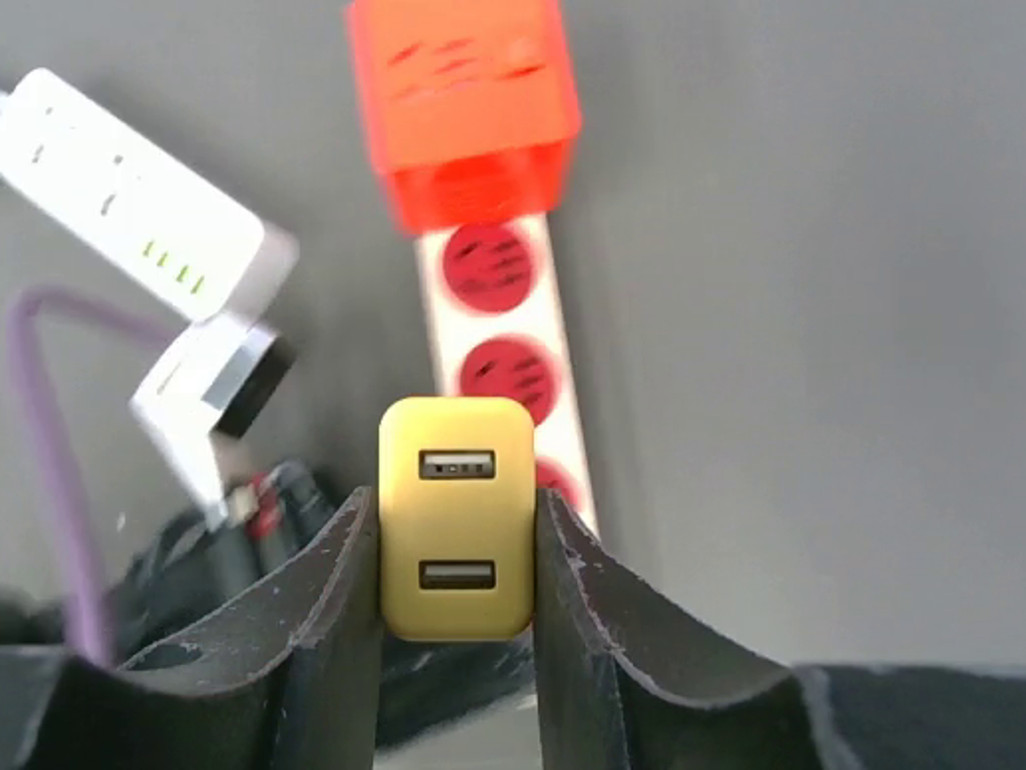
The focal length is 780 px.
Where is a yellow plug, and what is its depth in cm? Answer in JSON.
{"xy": [457, 453], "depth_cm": 12.7}
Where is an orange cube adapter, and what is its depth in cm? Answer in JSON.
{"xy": [463, 56], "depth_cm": 23.7}
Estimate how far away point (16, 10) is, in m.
0.410
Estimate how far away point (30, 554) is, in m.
0.379
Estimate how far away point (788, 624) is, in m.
0.285
